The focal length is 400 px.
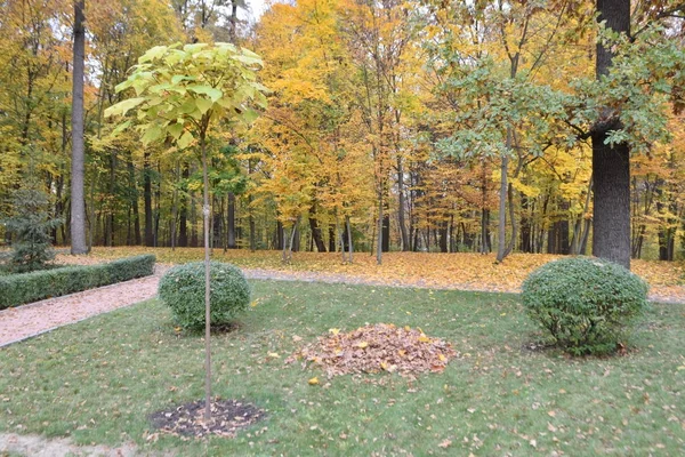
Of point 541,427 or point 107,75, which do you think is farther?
point 107,75

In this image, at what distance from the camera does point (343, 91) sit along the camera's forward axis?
12.3m

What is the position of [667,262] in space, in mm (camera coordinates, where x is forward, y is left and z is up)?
(14500, -11835, -1227)

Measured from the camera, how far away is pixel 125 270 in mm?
9938

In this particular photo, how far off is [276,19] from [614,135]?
11.4 meters

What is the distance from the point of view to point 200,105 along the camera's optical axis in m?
2.72

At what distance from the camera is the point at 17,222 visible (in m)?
8.97

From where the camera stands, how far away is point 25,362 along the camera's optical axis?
4.67 m

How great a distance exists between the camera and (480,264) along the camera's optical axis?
39.3ft

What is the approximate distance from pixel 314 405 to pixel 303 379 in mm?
572

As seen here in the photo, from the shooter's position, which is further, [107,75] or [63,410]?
[107,75]

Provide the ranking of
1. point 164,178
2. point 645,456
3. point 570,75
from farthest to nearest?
1. point 164,178
2. point 570,75
3. point 645,456

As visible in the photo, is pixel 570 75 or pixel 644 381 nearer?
pixel 644 381

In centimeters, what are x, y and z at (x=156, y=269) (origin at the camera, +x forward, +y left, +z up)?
(1195, 557, -122)

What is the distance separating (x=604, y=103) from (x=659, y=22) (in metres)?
1.89

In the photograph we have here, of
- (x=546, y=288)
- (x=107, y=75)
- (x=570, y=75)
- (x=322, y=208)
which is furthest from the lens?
(x=107, y=75)

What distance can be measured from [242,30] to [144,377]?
1803 centimetres

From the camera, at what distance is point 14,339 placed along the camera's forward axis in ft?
18.0

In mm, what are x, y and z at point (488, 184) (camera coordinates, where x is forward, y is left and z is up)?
(15766, -5767, 1741)

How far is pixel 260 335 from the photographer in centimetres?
564

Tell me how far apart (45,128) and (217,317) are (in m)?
17.8

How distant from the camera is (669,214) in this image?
48.1 feet

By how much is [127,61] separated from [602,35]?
55.0ft
